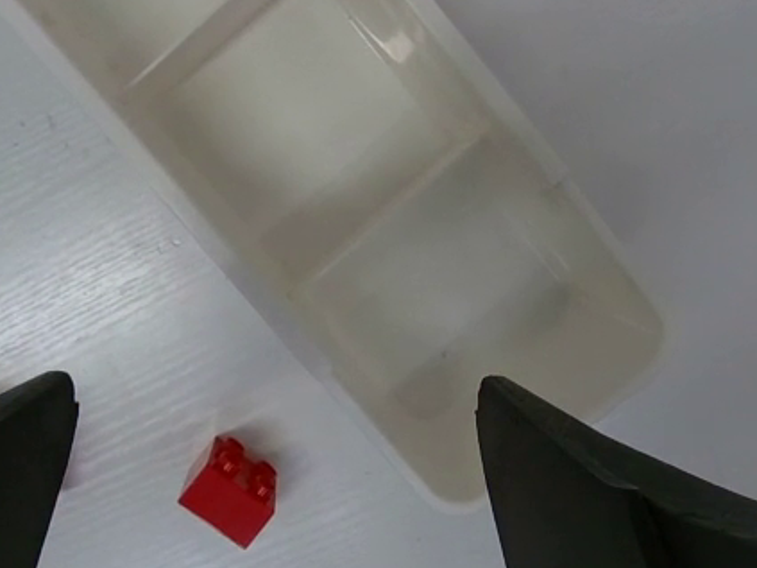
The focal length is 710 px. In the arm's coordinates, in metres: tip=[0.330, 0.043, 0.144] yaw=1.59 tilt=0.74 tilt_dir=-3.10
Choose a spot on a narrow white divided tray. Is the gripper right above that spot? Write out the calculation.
Narrow white divided tray: at (246, 36)
Going straight down, the gripper lands at: (289, 334)
Gap right in the picture: about -0.018 m
Gap up in the picture: about 0.101 m
Picture right, in the arm's axes = (cos(yaw), sin(yaw)) = (cos(1.59), sin(1.59)) = (-0.019, 1.000)
Picture up, in the arm's axes = (-sin(yaw), cos(yaw)) = (-1.000, -0.019)
Move = gap right * picture right + gap up * picture up = -0.018 * (-0.019, 1.000) + 0.101 * (-1.000, -0.019) = (-0.101, -0.020) m
New position = tip + move = (0.330, 0.043) + (-0.101, -0.020) = (0.229, 0.023) m
Distance to move = sqrt((-0.101)^2 + (-0.020)^2) = 0.103 m
Lined up (within 0.02 m)? 0.103 >= 0.02, so no
